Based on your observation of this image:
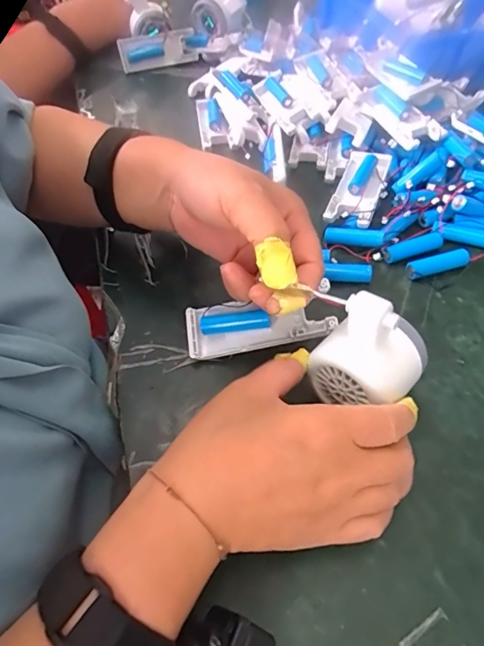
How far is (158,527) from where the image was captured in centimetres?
19.7

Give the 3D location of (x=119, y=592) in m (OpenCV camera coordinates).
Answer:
(-0.050, 0.110, 0.183)

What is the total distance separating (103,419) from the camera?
318mm

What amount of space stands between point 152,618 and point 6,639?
0.189 feet

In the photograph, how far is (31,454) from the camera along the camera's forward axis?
0.239 metres

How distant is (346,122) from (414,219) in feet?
0.424

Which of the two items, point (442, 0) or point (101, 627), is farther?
point (442, 0)

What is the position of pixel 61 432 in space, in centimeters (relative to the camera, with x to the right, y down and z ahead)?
(-10.8, 6.6, 26.9)

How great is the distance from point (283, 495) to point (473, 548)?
0.123 meters

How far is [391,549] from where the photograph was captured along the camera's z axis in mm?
250

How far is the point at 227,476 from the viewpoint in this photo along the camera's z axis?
20.6 centimetres

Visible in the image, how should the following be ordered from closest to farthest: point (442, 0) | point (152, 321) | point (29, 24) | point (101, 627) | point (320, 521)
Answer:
point (101, 627) < point (320, 521) < point (152, 321) < point (442, 0) < point (29, 24)

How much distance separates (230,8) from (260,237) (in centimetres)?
54.3

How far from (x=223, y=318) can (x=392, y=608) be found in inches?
7.77

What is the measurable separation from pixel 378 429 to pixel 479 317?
173 millimetres

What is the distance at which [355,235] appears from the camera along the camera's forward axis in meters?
0.383

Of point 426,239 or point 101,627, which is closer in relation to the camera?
point 101,627

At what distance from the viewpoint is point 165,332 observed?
349 millimetres

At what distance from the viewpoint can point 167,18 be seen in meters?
0.610

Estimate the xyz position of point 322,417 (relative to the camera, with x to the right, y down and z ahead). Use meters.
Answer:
(0.040, 0.047, 0.222)

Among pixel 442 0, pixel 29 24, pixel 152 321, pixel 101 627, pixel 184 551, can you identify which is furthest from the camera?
pixel 29 24

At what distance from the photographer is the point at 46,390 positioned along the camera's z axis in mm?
261
